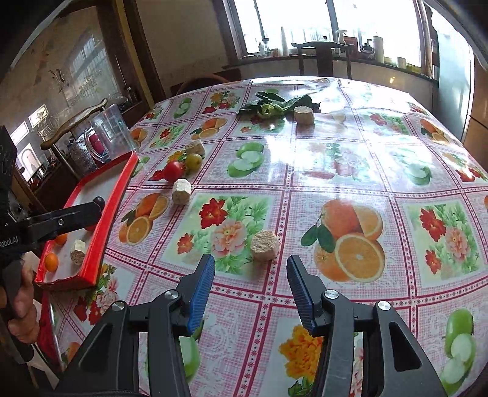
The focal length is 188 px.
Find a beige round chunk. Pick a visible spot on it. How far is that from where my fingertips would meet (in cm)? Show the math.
Where the fingertips would meet: at (250, 262), depth ≈ 12.9 cm
Beige round chunk: at (265, 245), depth ≈ 14.3 cm
Ahead = object depth - fingertip depth = 14.3 - 12.9 = 1.4 cm
Right of the fingertips ≈ 1.2 cm
Down from the fingertips ≈ -0.9 cm
Distance = sqrt(ahead^2 + right^2 + down^2) = sqrt(1.4^2 + 1.2^2 + (-0.9)^2) = 2.1 cm
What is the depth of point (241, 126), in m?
0.344
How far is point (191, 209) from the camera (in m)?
0.215
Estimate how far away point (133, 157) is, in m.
0.318
